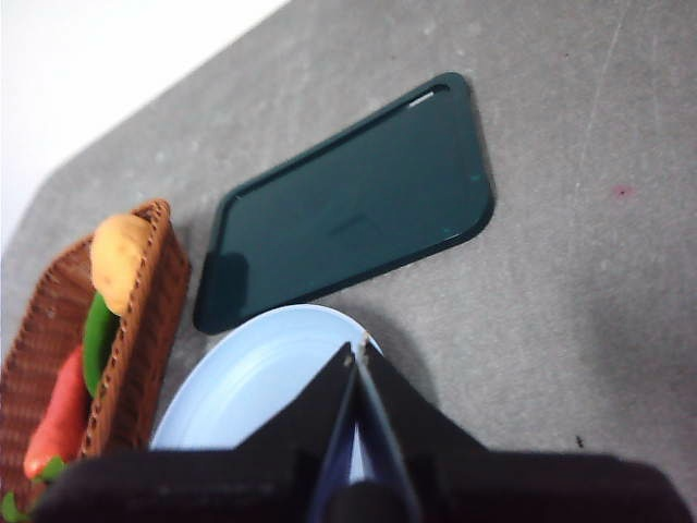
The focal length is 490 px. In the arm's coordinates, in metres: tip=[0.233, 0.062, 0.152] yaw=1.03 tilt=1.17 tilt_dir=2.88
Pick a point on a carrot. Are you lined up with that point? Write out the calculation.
Carrot: pixel (60, 418)
Spot straight below the gripper: (533, 512)
Offset right in the image ~ -0.346 m
Offset up in the image ~ 0.104 m
Image right, in the arm's axes = (cos(yaw), sin(yaw)) = (cos(1.03), sin(1.03)) = (0.515, 0.857)
Image up, in the arm's axes = (-sin(yaw), cos(yaw)) = (-0.857, 0.515)
Move = offset right * image right + offset up * image up = -0.346 * (0.515, 0.857) + 0.104 * (-0.857, 0.515) = (-0.267, -0.243) m
Goal = tip + move = (0.233, 0.062) + (-0.267, -0.243) = (-0.034, -0.181) m
Distance to move = sqrt((-0.267)**2 + (-0.243)**2) = 0.361 m
Lined up (within 0.02 m)? 0.361 >= 0.02, so no
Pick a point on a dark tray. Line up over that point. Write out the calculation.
Dark tray: pixel (349, 213)
Spot straight below the gripper: (533, 512)
Offset right in the image ~ -0.084 m
Offset up in the image ~ 0.213 m
Image right, in the arm's axes = (cos(yaw), sin(yaw)) = (cos(1.03), sin(1.03)) = (0.515, 0.857)
Image up, in the arm's axes = (-sin(yaw), cos(yaw)) = (-0.857, 0.515)
Move = offset right * image right + offset up * image up = -0.084 * (0.515, 0.857) + 0.213 * (-0.857, 0.515) = (-0.226, 0.038) m
Goal = tip + move = (0.233, 0.062) + (-0.226, 0.038) = (0.007, 0.100) m
Distance to move = sqrt((-0.226)**2 + 0.038**2) = 0.229 m
Lined up before moving (within 0.02 m)? 0.229 >= 0.02, so no
